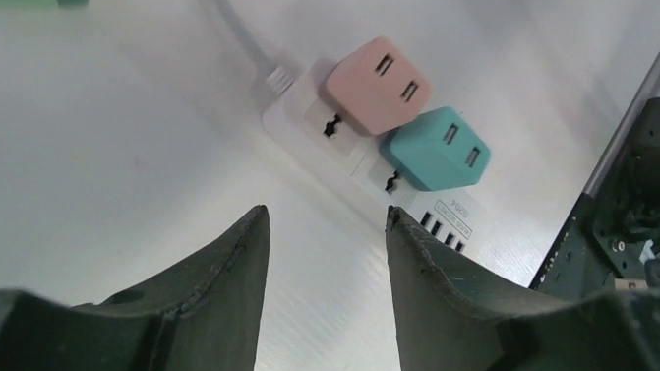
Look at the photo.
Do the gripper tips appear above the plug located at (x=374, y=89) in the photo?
No
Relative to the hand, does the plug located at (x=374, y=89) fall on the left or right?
Right
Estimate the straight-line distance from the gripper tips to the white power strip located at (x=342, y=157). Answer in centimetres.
Around 9.0 cm
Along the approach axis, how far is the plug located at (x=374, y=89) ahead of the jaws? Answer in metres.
Around 0.074 m
